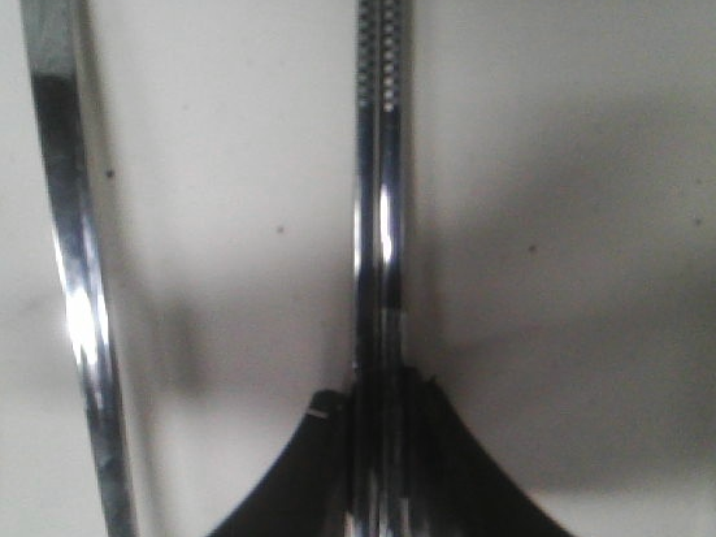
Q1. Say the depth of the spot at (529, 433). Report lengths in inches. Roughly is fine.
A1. 5 inches

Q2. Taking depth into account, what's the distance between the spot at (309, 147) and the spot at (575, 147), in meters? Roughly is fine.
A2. 0.04 meters

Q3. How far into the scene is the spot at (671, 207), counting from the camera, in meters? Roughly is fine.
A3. 0.11 meters

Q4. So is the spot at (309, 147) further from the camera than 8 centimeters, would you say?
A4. yes

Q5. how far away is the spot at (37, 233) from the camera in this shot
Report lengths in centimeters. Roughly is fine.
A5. 11 centimeters

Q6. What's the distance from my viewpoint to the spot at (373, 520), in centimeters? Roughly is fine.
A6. 13 centimeters

